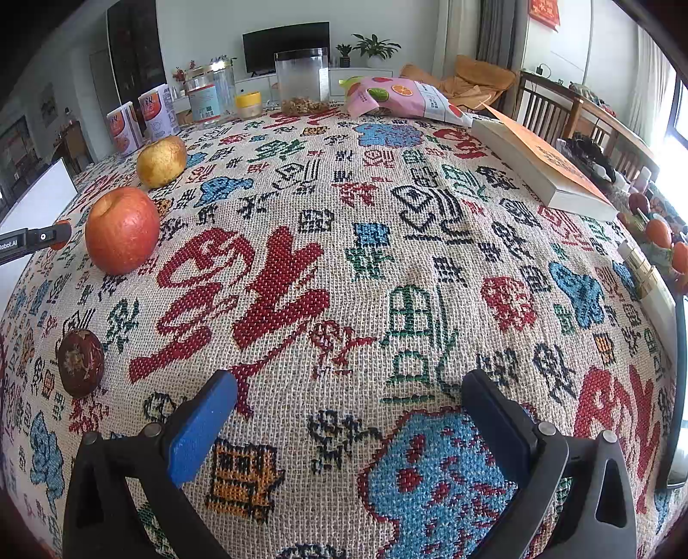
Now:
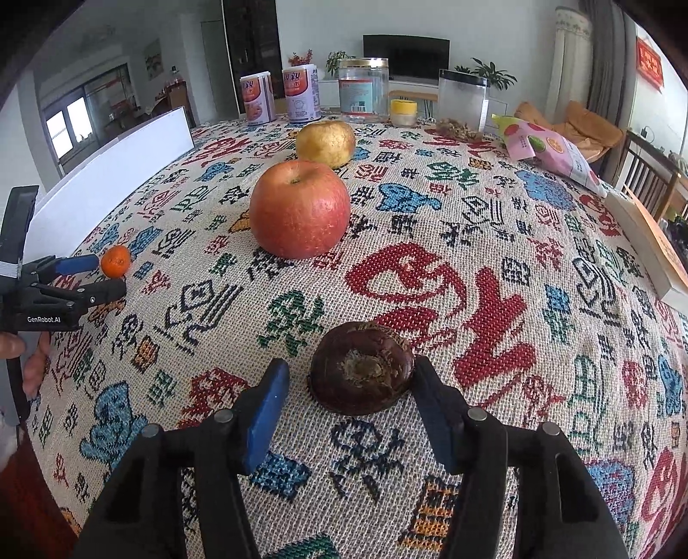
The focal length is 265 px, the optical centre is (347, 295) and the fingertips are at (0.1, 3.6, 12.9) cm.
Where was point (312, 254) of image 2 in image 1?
[135, 265]
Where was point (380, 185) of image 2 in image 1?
[203, 183]
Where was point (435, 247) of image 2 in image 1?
[232, 225]
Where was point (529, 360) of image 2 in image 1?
[320, 305]
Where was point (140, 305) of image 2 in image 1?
[42, 348]
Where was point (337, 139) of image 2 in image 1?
[165, 155]
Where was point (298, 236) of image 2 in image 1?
[112, 255]
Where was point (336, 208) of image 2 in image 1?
[135, 221]
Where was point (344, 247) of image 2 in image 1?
[160, 250]
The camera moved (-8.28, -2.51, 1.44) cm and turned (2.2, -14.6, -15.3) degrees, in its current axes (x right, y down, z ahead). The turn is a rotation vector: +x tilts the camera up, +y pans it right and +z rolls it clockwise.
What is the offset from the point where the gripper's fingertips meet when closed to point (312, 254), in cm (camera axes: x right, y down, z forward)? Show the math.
In image 1: (135, 265)
Lens distortion: too large to triangulate
Depth by eye ≈ 16.7 cm
Right of the camera = (x - centre x) × depth / focal length = (312 - 347) × 16.7 / 265 = -2.2 cm
Down from the camera = (y - centre y) × depth / focal length = (254 - 295) × 16.7 / 265 = -2.6 cm
From the fingertips = (right, down, depth) - fingertips = (-2.2, -2.6, 16.7) - (0.1, 3.6, 12.9) = (-2.3, -6.2, 3.8) cm
If I closed now, would that point be between the fingertips? no
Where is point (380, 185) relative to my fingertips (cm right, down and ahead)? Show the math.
In image 1: (203, 183)
Lens distortion: too large to triangulate
Depth by eye ≈ 23.7 cm
Right of the camera ≈ 3.1 cm
Down from the camera ≈ -10.6 cm
From the fingertips = (right, down, depth) - fingertips = (3.1, -10.6, 23.7) - (0.1, 3.6, 12.9) = (3.0, -14.2, 10.8) cm
If I closed now, would that point be between the fingertips? no
